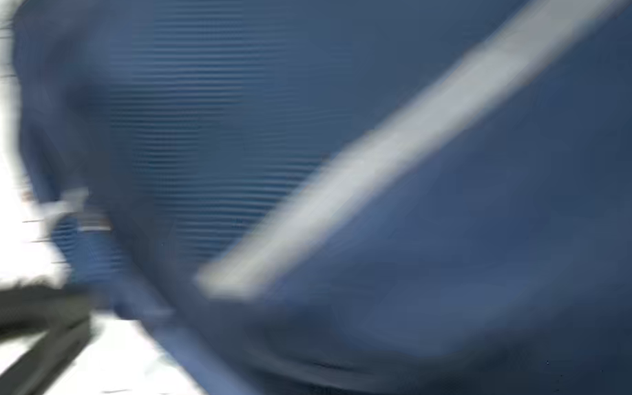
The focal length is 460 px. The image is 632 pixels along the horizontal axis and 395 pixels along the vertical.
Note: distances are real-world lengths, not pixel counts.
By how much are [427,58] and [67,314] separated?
4.66 inches

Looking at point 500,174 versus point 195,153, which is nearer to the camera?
point 500,174

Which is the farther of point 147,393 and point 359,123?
point 147,393

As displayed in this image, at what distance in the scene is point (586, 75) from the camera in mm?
138

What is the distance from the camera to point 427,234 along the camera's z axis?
5.02 inches

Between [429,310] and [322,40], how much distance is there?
8.5cm

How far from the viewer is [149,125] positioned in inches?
6.28

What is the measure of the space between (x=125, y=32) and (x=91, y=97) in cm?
2.8

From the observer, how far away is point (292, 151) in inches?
5.71

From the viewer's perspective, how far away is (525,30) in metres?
0.147

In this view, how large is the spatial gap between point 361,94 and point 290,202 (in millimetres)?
37

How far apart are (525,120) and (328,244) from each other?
55 millimetres

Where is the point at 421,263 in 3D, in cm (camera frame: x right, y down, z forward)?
(2.5, 1.6, 12.5)

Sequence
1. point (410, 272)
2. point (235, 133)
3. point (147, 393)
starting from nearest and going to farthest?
1. point (410, 272)
2. point (235, 133)
3. point (147, 393)

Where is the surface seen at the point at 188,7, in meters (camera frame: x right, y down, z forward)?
(-0.047, -0.063, 0.172)

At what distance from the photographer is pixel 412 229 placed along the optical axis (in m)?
0.128

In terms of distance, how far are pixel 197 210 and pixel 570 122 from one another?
3.88 inches

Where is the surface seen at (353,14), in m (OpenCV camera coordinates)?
(0.009, -0.052, 0.161)

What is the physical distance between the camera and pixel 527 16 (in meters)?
0.149

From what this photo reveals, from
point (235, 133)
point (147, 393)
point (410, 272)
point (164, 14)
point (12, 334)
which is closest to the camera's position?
point (12, 334)

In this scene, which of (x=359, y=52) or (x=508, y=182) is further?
(x=359, y=52)

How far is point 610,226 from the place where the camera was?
12.8 centimetres

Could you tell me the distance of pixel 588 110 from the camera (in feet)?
0.444
